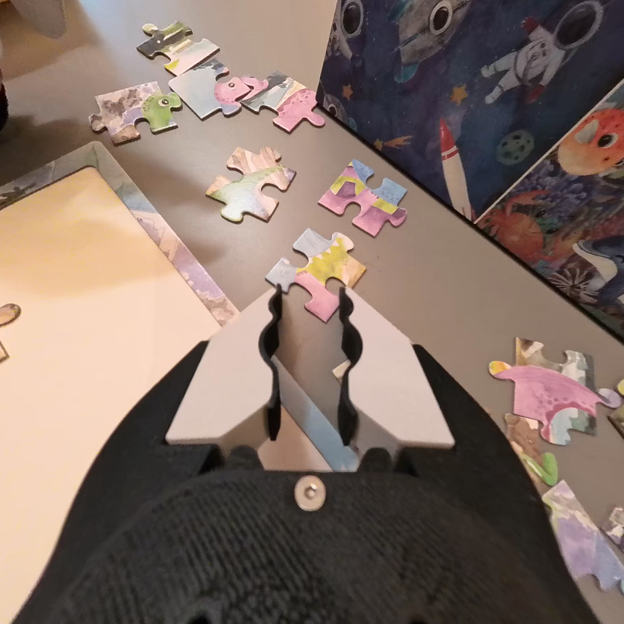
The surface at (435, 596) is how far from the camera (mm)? 39
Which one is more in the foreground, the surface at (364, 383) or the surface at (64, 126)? surface at (364, 383)
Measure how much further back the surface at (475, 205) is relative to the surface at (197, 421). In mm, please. 105
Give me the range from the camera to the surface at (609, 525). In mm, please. 134
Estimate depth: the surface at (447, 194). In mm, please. 178
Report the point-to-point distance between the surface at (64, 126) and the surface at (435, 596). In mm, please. 297
